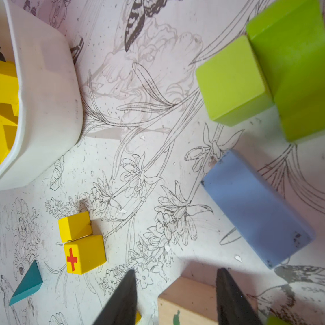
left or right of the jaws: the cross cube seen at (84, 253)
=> left
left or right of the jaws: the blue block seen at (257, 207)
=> right
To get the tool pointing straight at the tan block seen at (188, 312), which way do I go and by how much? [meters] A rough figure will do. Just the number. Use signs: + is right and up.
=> [0.01, -0.04]
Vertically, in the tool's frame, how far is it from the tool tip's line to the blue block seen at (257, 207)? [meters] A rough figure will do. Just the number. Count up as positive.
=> 0.02
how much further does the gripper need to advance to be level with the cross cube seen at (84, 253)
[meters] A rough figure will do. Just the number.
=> 0.08
